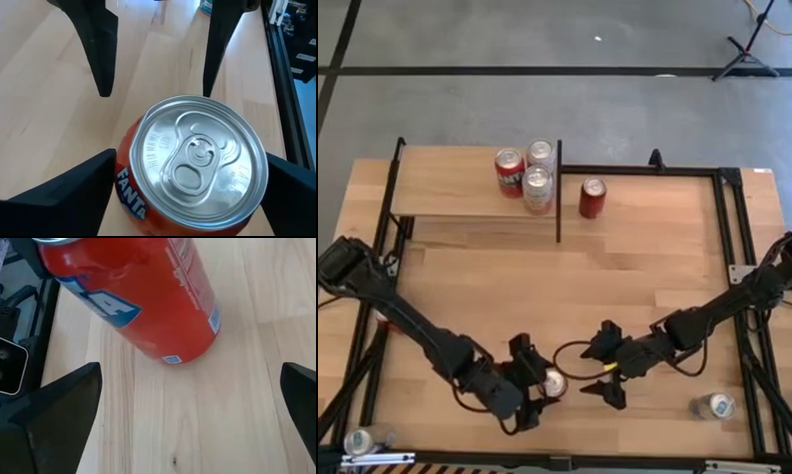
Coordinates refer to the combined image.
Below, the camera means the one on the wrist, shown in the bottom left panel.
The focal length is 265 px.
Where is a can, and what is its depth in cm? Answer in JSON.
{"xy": [129, 277], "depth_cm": 10.9}
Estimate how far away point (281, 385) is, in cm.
10.9
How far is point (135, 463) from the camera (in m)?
0.172
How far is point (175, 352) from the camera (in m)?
0.165
